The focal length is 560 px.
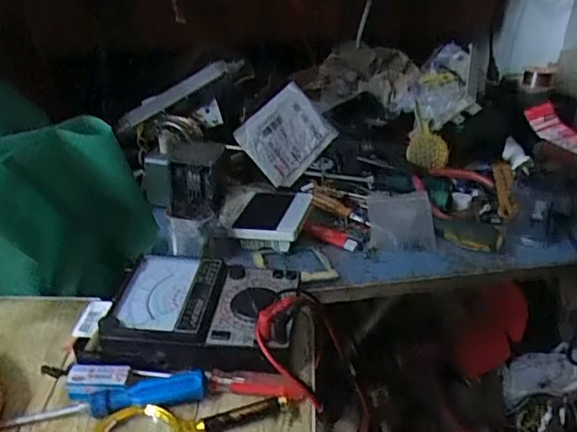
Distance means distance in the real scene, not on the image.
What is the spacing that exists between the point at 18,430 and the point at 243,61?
59.0 centimetres

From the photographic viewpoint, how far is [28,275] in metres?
0.548

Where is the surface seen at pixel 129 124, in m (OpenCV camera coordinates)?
(-0.239, -0.137, 0.837)

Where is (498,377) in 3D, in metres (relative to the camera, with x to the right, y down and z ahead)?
(0.352, 0.271, 0.937)

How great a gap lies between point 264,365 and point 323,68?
0.612 metres

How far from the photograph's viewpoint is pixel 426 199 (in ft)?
2.426

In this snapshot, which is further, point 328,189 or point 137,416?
point 328,189

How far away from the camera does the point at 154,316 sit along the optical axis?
0.491 m

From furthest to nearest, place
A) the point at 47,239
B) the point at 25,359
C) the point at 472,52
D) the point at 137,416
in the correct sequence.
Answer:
the point at 472,52
the point at 47,239
the point at 25,359
the point at 137,416

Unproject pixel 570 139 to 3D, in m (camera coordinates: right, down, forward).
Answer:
(0.403, -0.110, 0.799)

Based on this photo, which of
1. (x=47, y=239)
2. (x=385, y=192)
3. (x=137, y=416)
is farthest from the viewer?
(x=385, y=192)

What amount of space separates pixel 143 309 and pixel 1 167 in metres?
0.170

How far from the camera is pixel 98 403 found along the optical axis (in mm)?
443

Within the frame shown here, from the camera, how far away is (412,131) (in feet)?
2.790

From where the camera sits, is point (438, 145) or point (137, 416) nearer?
point (137, 416)

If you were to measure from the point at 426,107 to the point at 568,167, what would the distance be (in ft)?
0.756

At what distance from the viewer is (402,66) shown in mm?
908

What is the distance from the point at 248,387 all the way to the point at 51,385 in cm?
16.9

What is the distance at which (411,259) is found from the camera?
0.661m

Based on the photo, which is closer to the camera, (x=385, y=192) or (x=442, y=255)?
(x=442, y=255)

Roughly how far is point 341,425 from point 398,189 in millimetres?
322

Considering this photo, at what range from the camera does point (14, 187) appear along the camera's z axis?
0.491 metres

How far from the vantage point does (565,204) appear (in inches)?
27.42
